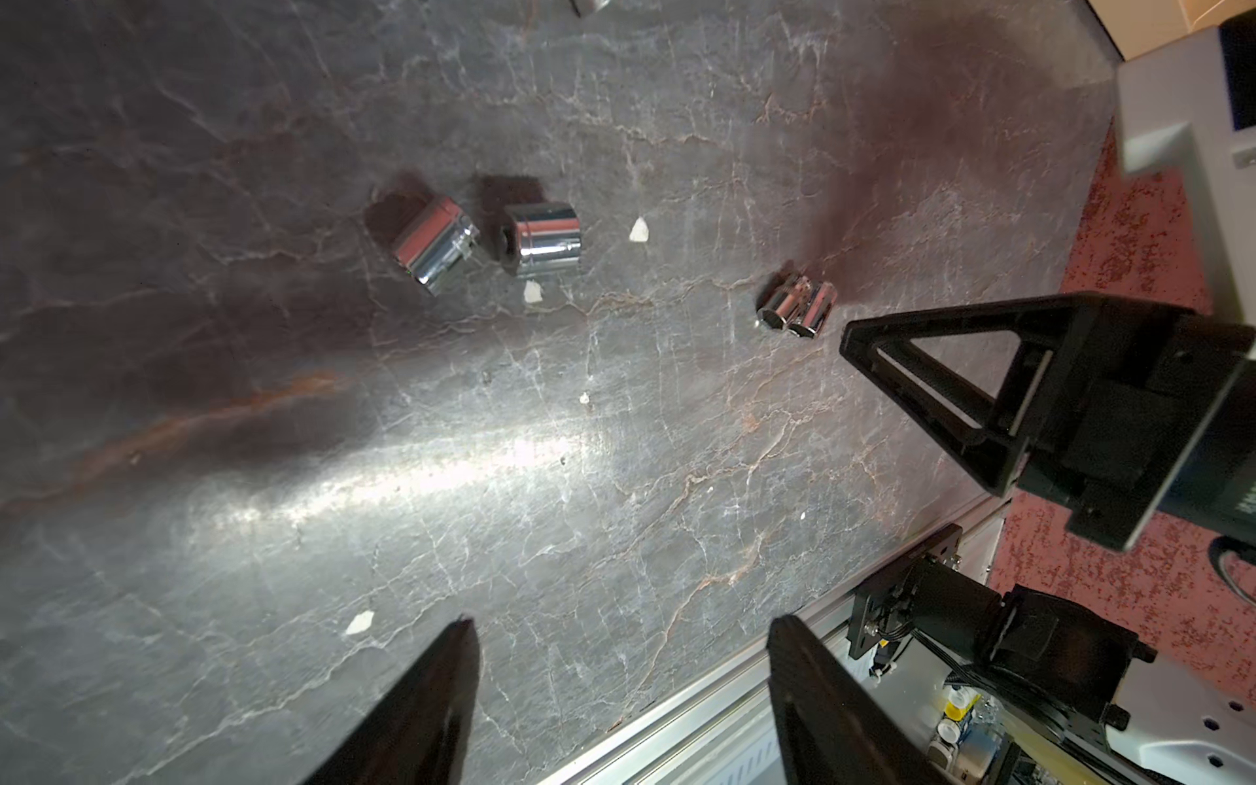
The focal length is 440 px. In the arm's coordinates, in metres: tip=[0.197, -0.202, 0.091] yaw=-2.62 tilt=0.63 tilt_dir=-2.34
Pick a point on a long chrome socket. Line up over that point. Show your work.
Long chrome socket: pixel (791, 296)
Spot straight below the gripper: (492, 481)
Error right in the picture ≈ 0.145 m
Error up in the picture ≈ 0.054 m
Picture right, in the arm's axes = (cos(yaw), sin(yaw)) = (cos(-2.62), sin(-2.62)) = (-0.867, -0.498)
Picture up, in the arm's axes = (-sin(yaw), cos(yaw)) = (0.498, -0.867)
Move = error right × picture right + error up × picture up = 0.145 × (-0.867, -0.498) + 0.054 × (0.498, -0.867) = (-0.099, -0.119) m
Goal = tip + move = (0.197, -0.202) + (-0.099, -0.119) = (0.098, -0.321) m
Distance to move = √((-0.099)² + (-0.119)²) = 0.155 m
Lined up before the move (within 0.02 m)? 0.155 ≥ 0.02, so no
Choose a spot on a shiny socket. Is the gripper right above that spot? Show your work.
Shiny socket: pixel (438, 238)
Spot straight below the gripper: (492, 481)
Error right in the picture ≈ -0.013 m
Error up in the picture ≈ 0.078 m
Picture right, in the arm's axes = (cos(yaw), sin(yaw)) = (cos(-2.62), sin(-2.62)) = (-0.867, -0.498)
Picture up, in the arm's axes = (-sin(yaw), cos(yaw)) = (0.498, -0.867)
Move = error right × picture right + error up × picture up = -0.013 × (-0.867, -0.498) + 0.078 × (0.498, -0.867) = (0.050, -0.061) m
Goal = tip + move = (0.197, -0.202) + (0.050, -0.061) = (0.247, -0.263) m
Distance to move = √(0.050² + (-0.061)²) = 0.079 m
Lined up (within 0.02 m)? 0.079 ≥ 0.02, so no
